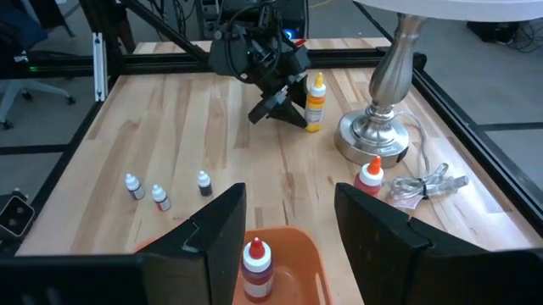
Operator: Is a rightward sweep from the image centre the one that risks meeting the red bottle located at (x=368, y=179)?
(1) yes (2) no
Robot: 1
Operator: Sweeping a ruler's edge bottom-to-top across the picture, which object does it meet first, the yellow-capped bottle located at (x=317, y=93) or the red bottle located at (x=368, y=179)?
(1) the yellow-capped bottle (2) the red bottle
Robot: 2
Operator: Should a hand pushing the red bottle located at (x=368, y=179) toward the gripper rest on its left side, camera's view?
(1) no (2) yes
Robot: 1
Operator: Suppose the yellow-capped bottle located at (x=317, y=93) is slid to the left in the camera's view while the gripper stays still. Relative to the gripper, is the yellow-capped bottle located at (x=317, y=93) moving away from it or toward it?
(1) away from it (2) toward it
Robot: 2
Operator: To drag a selection box from the center of the red bottle located at (x=368, y=179) to the center of the yellow-capped bottle located at (x=317, y=93) in top-origin pixel coordinates, would the y displacement be positive or negative?
(1) positive (2) negative
Robot: 2
